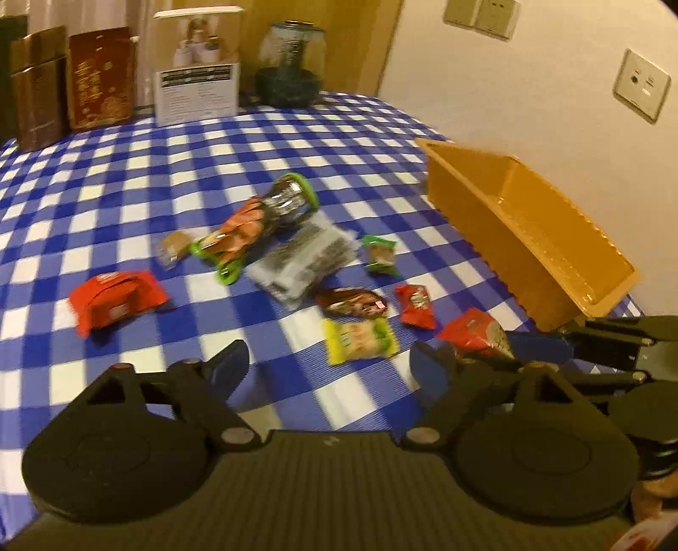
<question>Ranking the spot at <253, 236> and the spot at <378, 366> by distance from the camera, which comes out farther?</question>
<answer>The spot at <253, 236>, by depth.</answer>
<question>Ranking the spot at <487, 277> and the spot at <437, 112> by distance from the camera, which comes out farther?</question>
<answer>The spot at <437, 112>, by depth.</answer>
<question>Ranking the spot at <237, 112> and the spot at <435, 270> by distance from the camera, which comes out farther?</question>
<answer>The spot at <237, 112>, by depth.</answer>
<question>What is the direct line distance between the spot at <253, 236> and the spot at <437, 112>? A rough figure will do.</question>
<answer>Roughly 548 millimetres in a straight line.</answer>
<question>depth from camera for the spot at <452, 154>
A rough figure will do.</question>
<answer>It's roughly 353 millimetres from the lens.</answer>
